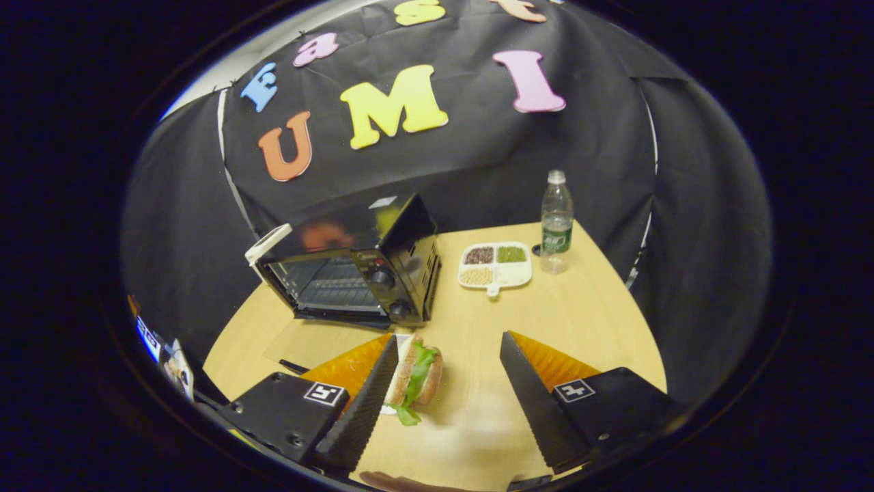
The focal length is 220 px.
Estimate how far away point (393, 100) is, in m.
0.515
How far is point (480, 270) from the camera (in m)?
0.472
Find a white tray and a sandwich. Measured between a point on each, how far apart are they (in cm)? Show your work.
White tray: pixel (511, 274), depth: about 44.0 cm
Sandwich: pixel (414, 383), depth: about 18.5 cm
Gap across the image: about 20.1 cm
Depth gap = 44.0 - 18.5 = 25.5 cm
Distance = sqrt(gap across the image^2 + depth gap^2) = sqrt(20.1^2 + 25.5^2) = 32.5 cm
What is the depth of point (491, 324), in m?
0.351
